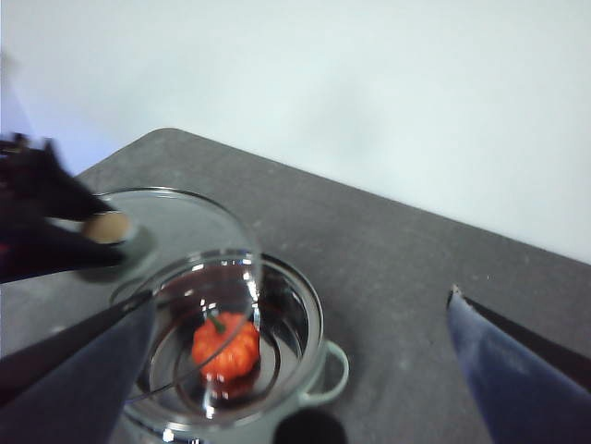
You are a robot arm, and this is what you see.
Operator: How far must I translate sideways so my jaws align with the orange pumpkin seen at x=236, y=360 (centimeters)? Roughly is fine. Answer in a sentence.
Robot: That's 7 cm to the left.
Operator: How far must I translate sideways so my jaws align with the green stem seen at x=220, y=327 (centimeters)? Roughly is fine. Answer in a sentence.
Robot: That's 10 cm to the left.
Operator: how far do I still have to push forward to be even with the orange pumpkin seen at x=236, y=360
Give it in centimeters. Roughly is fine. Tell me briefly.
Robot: 27 cm or so.
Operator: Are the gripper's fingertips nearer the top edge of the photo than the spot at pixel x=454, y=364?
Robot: Yes.
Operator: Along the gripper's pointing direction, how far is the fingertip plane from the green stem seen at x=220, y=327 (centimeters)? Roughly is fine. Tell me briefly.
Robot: Around 29 cm forward.
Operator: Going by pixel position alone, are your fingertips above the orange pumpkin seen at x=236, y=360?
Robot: Yes.
